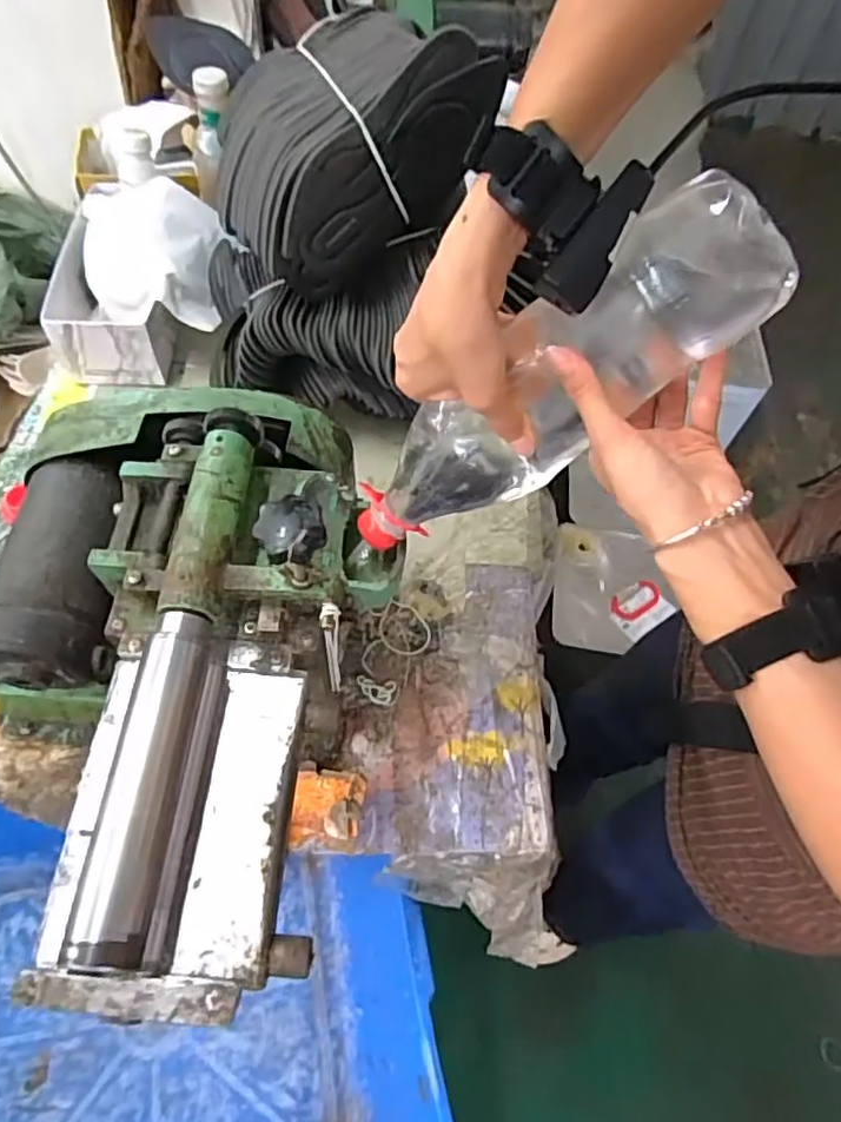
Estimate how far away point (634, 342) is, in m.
0.387
